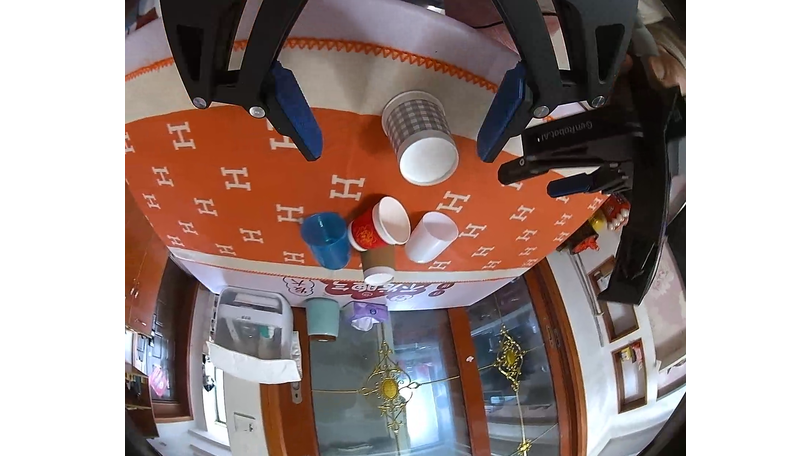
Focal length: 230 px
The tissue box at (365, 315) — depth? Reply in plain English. By my estimate, the tissue box at (365, 315) is 74.6 cm from the camera.
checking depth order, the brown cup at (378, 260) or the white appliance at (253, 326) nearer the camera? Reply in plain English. Of the brown cup at (378, 260) and the white appliance at (253, 326), the shallower in depth is the brown cup.
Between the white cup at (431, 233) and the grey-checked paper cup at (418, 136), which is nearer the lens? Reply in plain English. The grey-checked paper cup at (418, 136) and the white cup at (431, 233) differ in depth, and the closer of them is the grey-checked paper cup.
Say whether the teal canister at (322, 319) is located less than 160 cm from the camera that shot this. Yes.
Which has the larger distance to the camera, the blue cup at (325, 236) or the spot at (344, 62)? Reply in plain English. Of the blue cup at (325, 236) and the spot at (344, 62), the more remote from the camera is the blue cup at (325, 236).
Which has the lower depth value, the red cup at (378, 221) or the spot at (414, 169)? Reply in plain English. Between the red cup at (378, 221) and the spot at (414, 169), the one that comes first in depth is the spot at (414, 169).
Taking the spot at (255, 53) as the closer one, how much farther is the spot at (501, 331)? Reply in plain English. The depth gap between the spot at (255, 53) and the farther spot at (501, 331) is 103.1 cm.
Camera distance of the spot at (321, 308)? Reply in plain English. The spot at (321, 308) is at a depth of 68.2 cm.
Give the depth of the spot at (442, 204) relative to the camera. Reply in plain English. Relative to the camera, the spot at (442, 204) sits at a depth of 38.6 cm.
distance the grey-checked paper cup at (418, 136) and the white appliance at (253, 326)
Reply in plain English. In the real scene, the grey-checked paper cup at (418, 136) and the white appliance at (253, 326) are separated by 73.1 cm, point to point.
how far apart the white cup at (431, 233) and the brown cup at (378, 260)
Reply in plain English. The distance from the white cup at (431, 233) to the brown cup at (378, 260) is 10.4 cm.
